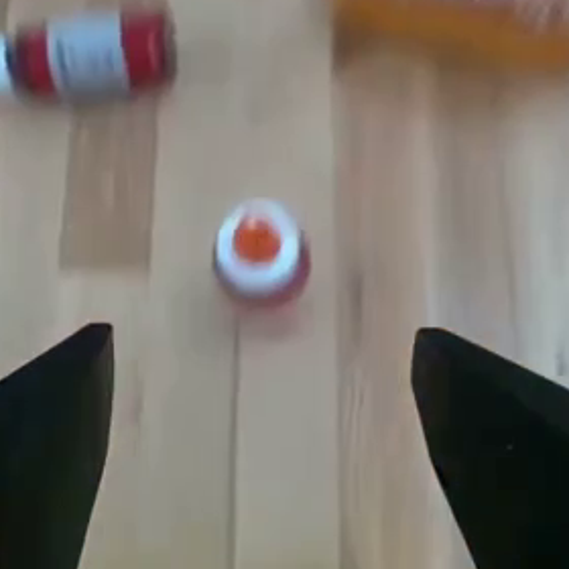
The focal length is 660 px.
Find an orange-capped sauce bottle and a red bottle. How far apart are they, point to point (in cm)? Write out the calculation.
Orange-capped sauce bottle: at (259, 250), depth ≈ 21.0 cm
Red bottle: at (92, 55), depth ≈ 31.8 cm
Offset in the image plane ≈ 11.7 cm
Depth offset = 31.8 − 21.0 = 10.8 cm
Distance = √(offset in the image plane² + depth offset²) = √(11.7² + 10.8²) = 15.9 cm
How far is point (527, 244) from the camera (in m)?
0.294
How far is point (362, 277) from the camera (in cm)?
30.0
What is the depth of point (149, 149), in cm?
33.4
